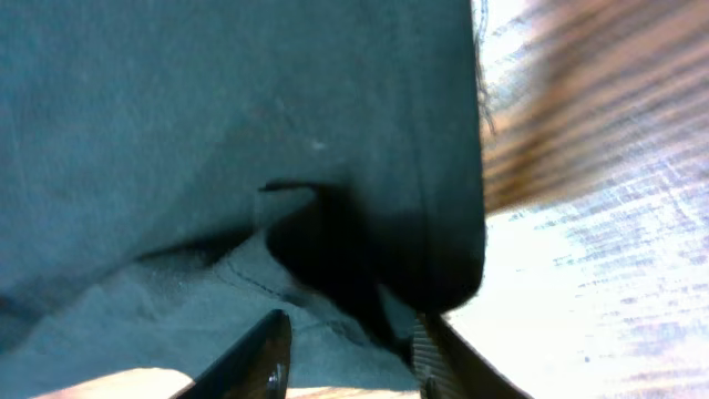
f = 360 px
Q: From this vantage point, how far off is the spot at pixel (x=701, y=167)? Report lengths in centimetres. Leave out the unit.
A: 7.9
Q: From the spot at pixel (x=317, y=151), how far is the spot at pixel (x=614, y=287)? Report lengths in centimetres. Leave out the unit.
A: 9.2
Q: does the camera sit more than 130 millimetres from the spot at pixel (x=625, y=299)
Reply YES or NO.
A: NO.
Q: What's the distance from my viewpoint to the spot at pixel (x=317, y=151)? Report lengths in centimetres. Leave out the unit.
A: 10.5
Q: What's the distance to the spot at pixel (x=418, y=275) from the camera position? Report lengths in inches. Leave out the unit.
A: 4.5
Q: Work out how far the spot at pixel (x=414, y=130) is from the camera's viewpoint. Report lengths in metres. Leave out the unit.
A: 0.095
